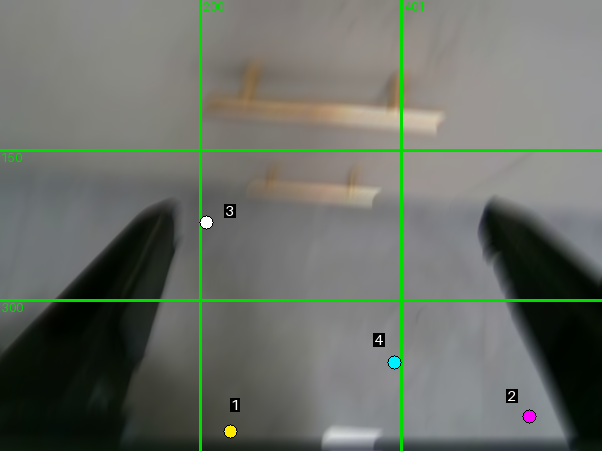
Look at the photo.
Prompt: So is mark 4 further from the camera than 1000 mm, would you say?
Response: no

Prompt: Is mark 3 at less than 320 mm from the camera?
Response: no

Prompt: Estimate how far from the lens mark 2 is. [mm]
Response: 620 mm or so.

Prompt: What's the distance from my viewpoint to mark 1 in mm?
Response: Estimated at 627 mm.

